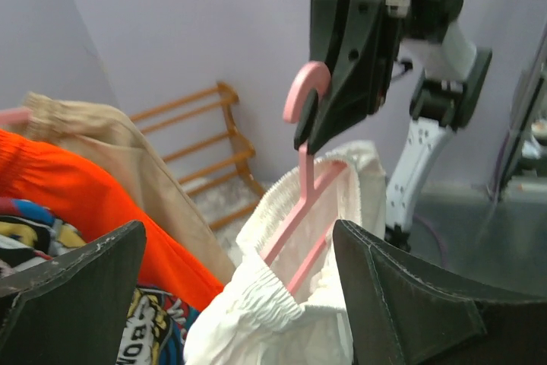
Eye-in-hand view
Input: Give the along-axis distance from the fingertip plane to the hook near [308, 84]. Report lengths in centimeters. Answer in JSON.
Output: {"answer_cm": 12.2}
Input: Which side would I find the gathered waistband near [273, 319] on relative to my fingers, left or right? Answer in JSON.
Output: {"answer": "right"}
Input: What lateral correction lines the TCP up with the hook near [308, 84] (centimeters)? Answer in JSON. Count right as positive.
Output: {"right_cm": 4.4}
